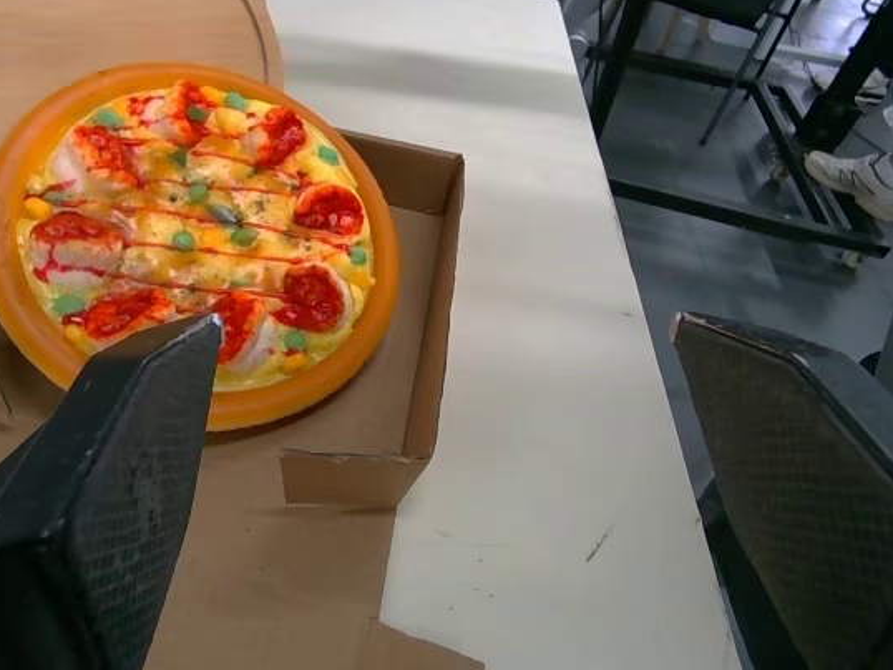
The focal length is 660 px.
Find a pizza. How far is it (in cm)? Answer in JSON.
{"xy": [193, 198], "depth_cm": 27.3}
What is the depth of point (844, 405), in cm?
6.5
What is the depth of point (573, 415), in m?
0.294
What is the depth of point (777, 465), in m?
0.074
